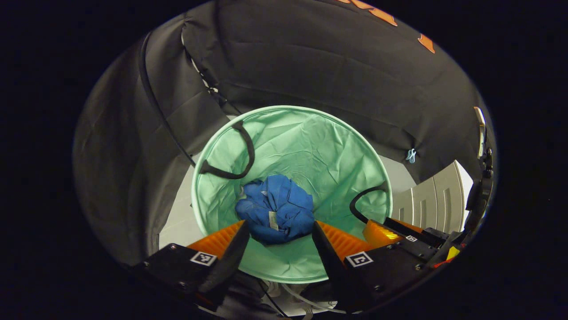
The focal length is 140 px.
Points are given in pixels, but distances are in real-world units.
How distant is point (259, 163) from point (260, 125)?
5.40 inches

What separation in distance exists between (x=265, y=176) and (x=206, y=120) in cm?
58.4

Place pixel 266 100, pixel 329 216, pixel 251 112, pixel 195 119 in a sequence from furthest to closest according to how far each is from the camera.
pixel 266 100, pixel 195 119, pixel 329 216, pixel 251 112

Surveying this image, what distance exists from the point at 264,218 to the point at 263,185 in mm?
132

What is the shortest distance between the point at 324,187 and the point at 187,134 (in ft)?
2.53

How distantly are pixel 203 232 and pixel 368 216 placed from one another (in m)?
0.29

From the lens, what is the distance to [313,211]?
1.668 ft

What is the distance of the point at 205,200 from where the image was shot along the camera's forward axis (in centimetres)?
17.0

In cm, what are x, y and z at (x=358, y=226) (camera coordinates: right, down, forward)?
(15.6, 15.2, 24.0)

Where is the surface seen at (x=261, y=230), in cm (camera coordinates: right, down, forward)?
(-7.6, 25.6, 42.2)

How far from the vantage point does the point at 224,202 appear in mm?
263

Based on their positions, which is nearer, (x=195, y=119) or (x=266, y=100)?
(x=195, y=119)

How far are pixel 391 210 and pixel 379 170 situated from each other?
10.5 cm

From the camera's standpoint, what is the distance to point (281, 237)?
16.00 inches

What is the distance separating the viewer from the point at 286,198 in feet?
1.54

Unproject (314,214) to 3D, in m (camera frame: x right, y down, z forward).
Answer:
(0.117, 0.226, 0.502)

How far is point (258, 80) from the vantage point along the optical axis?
64.6cm

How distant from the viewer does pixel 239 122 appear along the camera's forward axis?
238 millimetres

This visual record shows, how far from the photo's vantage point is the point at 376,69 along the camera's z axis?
17.01 inches

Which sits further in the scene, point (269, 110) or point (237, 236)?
point (269, 110)

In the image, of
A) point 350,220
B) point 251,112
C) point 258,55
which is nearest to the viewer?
point 251,112

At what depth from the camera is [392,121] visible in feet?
2.29

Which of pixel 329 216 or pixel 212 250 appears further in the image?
pixel 329 216
